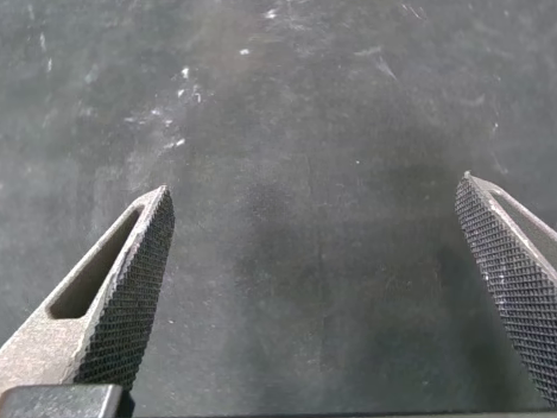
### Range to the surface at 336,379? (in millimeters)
Somewhere near 174 mm.

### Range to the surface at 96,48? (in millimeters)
Somewhere near 262 mm.

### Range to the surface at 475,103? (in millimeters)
Somewhere near 223 mm.

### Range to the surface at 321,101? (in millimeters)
Somewhere near 232 mm.

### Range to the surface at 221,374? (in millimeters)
Somewhere near 178 mm.

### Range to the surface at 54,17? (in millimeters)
Somewhere near 277 mm.

